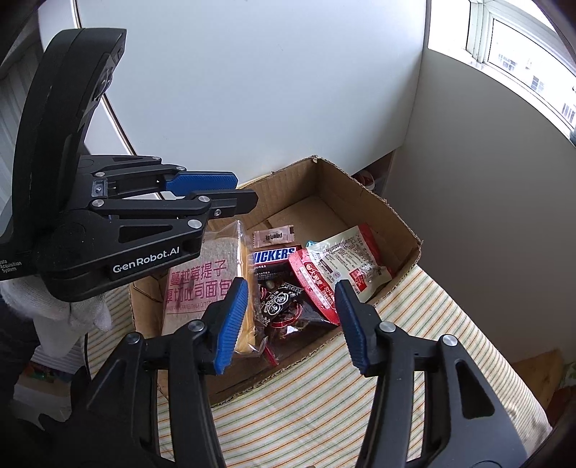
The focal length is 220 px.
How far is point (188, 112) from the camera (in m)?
0.198
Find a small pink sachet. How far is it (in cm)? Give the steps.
Location: (274, 236)
Edge pixels: (253, 239), (294, 233)
Apparent size = sqrt((294 - 253)**2 + (239 - 233)**2) = 41 px
Physical size ~ 4.8 cm
Distance = focal length * physical size / apparent size = 220 * 4.8 / 41 = 25.8 cm
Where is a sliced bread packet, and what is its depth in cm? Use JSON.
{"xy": [198, 284], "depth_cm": 15.8}
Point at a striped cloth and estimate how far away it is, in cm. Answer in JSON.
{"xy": [324, 396], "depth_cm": 15.7}
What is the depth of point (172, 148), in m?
0.215
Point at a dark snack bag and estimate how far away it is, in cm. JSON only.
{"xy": [284, 306], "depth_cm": 17.3}
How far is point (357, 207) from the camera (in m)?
0.234
